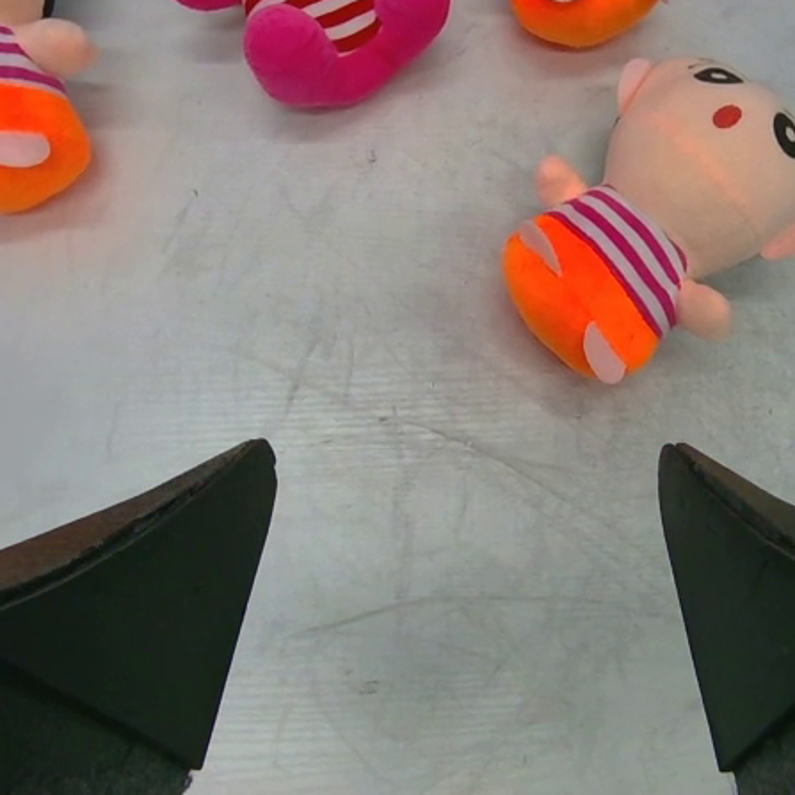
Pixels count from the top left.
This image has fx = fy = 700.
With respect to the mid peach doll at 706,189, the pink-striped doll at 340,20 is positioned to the left in the frame.
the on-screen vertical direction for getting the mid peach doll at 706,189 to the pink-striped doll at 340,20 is up
